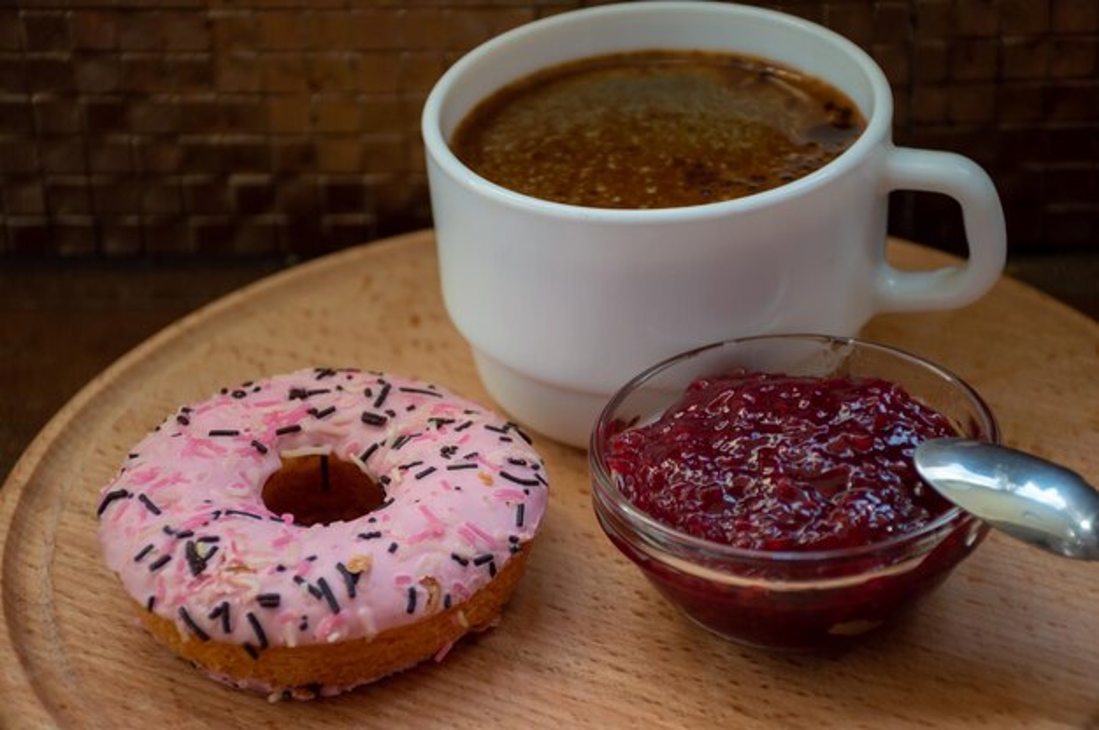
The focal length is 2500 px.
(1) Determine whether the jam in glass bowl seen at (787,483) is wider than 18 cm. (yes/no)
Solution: No.
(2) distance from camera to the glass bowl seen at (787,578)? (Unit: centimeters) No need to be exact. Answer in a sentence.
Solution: I'd say 44 cm.
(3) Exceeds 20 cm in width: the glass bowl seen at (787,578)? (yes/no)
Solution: No.
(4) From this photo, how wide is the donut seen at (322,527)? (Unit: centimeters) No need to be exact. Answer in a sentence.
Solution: My estimate is 8 cm.
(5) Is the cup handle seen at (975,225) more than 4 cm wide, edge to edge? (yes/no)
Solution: No.
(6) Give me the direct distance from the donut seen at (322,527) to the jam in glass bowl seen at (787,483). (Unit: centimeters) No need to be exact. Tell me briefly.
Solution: About 9 cm apart.
